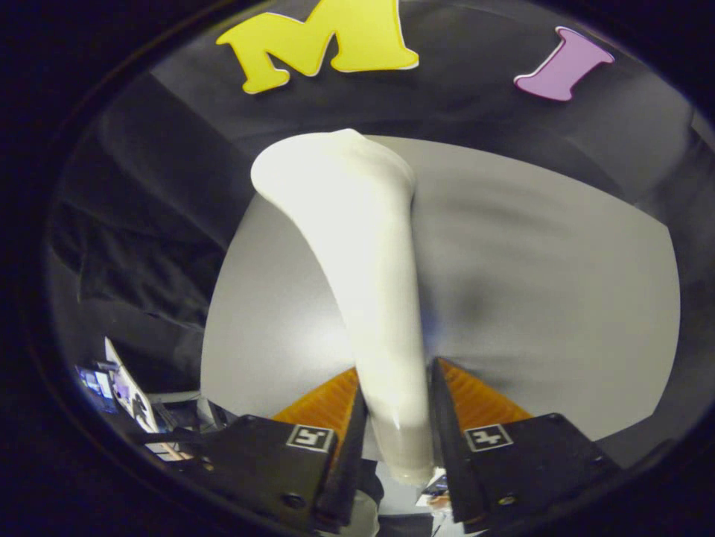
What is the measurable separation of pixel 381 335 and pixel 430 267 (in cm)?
7.4

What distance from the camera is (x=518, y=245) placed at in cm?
15.7

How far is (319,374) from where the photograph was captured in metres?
0.16

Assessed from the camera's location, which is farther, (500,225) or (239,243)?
(239,243)

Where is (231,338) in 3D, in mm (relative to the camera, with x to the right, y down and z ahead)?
(-118, 70, 186)

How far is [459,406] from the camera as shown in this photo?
0.08 m

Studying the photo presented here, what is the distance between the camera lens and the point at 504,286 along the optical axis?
0.493 feet

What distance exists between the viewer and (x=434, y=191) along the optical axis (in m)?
0.19

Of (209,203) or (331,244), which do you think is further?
(209,203)

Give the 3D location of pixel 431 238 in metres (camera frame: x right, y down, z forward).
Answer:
(0.055, -0.026, 0.174)

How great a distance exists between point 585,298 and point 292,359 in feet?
0.80

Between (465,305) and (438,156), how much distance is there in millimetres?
161

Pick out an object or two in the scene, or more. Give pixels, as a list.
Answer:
- black booth wall [146,224]
- pale grey garment [372,249]

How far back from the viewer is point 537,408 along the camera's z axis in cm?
11.0

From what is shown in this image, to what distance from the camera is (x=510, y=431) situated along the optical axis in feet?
0.17

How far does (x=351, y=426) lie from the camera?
81 millimetres

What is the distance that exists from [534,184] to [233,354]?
333 millimetres
